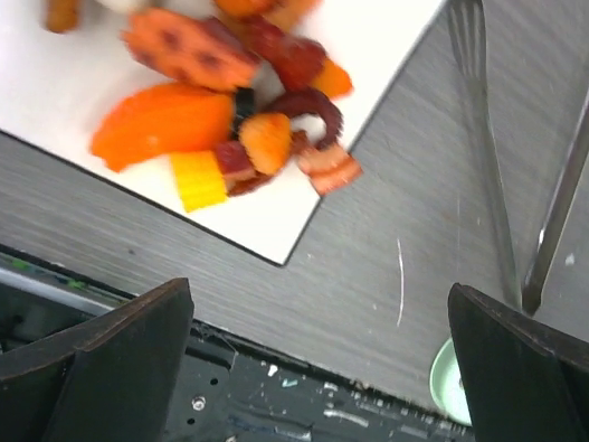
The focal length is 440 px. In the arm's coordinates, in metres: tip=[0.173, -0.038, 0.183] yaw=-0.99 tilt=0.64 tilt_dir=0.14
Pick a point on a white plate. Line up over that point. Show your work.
White plate: at (43, 87)
Going straight down, the gripper lands at: (249, 197)
Error right in the image: about -0.113 m
Error up in the image: about 0.068 m
Image right, in the arm's axes = (cos(yaw), sin(yaw)) = (cos(-0.99), sin(-0.99)) = (0.549, -0.836)
Image up, in the arm's axes = (-sin(yaw), cos(yaw)) = (0.836, 0.549)
Move = error right * image right + error up * image up = -0.113 * (0.549, -0.836) + 0.068 * (0.836, 0.549) = (-0.005, 0.132) m
New position = tip + move = (0.173, -0.038) + (-0.005, 0.132) = (0.168, 0.094) m
Length of the move = sqrt((-0.005)^2 + 0.132^2) = 0.132 m
Already lined up (within 0.02 m)? 0.132 >= 0.02, so no
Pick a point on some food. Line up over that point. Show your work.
Food: at (195, 52)
Going straight down, the gripper lands at: (249, 197)
Error right in the image: about -0.030 m
Error up in the image: about 0.085 m
Image right, in the arm's axes = (cos(yaw), sin(yaw)) = (cos(-0.99), sin(-0.99)) = (0.549, -0.836)
Image up, in the arm's axes = (-sin(yaw), cos(yaw)) = (0.836, 0.549)
Move = error right * image right + error up * image up = -0.030 * (0.549, -0.836) + 0.085 * (0.836, 0.549) = (0.055, 0.072) m
New position = tip + move = (0.173, -0.038) + (0.055, 0.072) = (0.228, 0.034) m
Length of the move = sqrt(0.055^2 + 0.072^2) = 0.091 m
Already lined up (within 0.02 m)? 0.091 >= 0.02, so no
